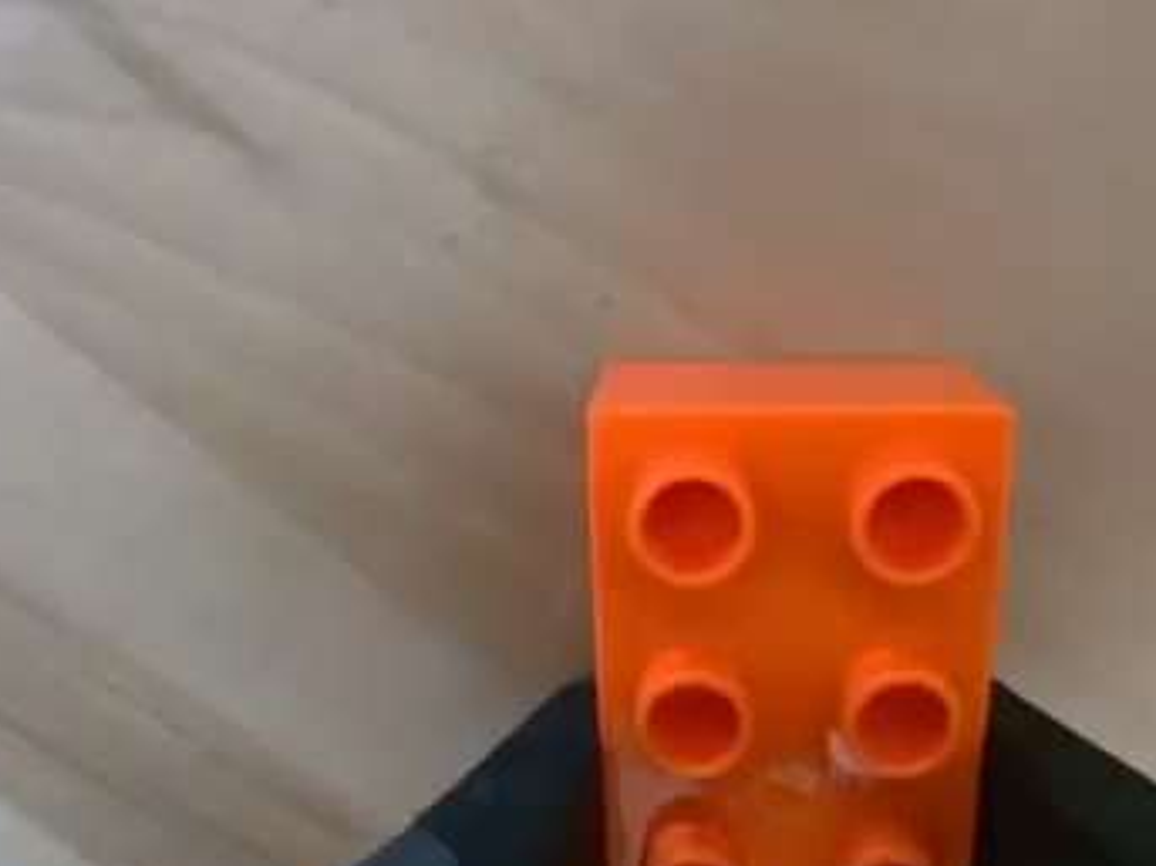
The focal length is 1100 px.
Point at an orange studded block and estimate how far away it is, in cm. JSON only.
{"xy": [797, 480], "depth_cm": 8.5}
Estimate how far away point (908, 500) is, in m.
0.09
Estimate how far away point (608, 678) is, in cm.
9.1
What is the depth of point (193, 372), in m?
0.10
